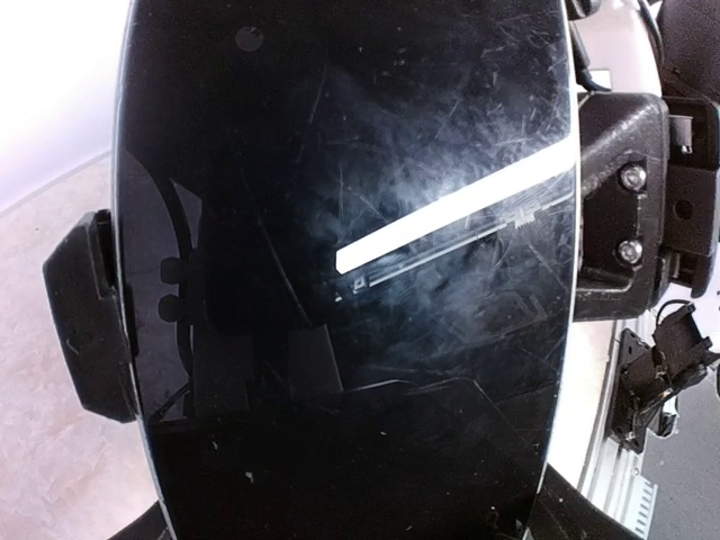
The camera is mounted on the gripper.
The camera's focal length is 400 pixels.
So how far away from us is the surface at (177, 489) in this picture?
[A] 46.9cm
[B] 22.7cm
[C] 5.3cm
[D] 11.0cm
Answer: C
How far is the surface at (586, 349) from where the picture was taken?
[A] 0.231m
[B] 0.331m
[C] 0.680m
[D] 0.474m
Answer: D
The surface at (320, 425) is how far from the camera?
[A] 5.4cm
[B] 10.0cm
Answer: A
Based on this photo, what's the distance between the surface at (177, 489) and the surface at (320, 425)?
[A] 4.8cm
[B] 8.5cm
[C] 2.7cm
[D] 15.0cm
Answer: C
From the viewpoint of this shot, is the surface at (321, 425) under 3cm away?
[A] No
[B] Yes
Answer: A
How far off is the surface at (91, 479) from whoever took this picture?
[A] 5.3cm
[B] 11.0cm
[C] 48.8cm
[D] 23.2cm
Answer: D
